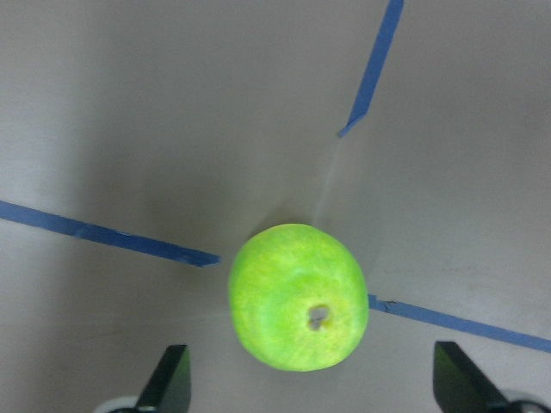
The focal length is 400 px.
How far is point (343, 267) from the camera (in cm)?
21.0
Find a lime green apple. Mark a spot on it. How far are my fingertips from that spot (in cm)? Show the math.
Where the fingertips would meet: at (308, 351), depth ≈ 16.0 cm
Lime green apple: at (299, 305), depth ≈ 20.1 cm
Forward = object depth - fingertip depth = 20.1 - 16.0 = 4.1 cm
Right of the fingertips ≈ -0.2 cm
Down from the fingertips ≈ -0.8 cm
Total distance = √(forward² + right² + down²) = √(4.1² + (-0.2)² + (-0.8)²) = 4.2 cm
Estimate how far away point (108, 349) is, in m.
0.254
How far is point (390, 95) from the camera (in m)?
0.248
